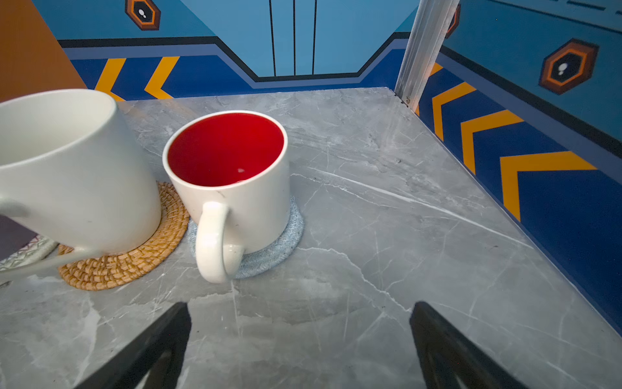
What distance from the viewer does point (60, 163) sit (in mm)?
114

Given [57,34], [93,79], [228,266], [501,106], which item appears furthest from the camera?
[93,79]

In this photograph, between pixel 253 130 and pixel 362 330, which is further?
pixel 253 130

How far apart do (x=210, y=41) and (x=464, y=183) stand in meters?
0.421

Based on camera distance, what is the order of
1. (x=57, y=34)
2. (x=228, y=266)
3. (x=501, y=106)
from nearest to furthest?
(x=228, y=266)
(x=501, y=106)
(x=57, y=34)

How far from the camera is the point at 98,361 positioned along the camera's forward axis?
5.65 inches

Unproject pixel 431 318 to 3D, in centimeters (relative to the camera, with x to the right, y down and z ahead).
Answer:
(4.8, 4.5, 8.1)

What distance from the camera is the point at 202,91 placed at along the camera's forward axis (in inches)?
16.15

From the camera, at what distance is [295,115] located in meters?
0.352

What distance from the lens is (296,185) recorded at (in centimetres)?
25.1

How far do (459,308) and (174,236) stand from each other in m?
0.245

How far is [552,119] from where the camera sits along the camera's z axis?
23.8cm

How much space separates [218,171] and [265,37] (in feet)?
0.922

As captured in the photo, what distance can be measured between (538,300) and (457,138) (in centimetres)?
25.6

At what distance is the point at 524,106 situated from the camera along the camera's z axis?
26.3cm

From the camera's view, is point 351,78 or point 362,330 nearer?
point 362,330

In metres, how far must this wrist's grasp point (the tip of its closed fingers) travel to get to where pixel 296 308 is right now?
0.081

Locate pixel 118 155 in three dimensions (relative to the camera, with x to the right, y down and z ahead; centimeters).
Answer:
(-11.9, -1.9, 14.0)

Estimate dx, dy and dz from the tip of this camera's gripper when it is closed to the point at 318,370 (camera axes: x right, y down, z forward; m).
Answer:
(0.011, 0.061, 0.049)

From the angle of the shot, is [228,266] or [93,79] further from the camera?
[93,79]

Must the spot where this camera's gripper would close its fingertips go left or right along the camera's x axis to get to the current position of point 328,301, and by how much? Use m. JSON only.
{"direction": "right", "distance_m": 0.021}

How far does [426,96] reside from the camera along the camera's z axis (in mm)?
423

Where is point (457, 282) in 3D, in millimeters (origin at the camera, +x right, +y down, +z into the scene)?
(129, 74, 182)

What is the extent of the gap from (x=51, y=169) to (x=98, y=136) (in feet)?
0.085

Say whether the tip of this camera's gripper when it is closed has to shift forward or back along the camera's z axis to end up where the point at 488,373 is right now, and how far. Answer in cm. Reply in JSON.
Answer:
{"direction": "back", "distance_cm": 3.5}

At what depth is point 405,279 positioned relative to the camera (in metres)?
0.183
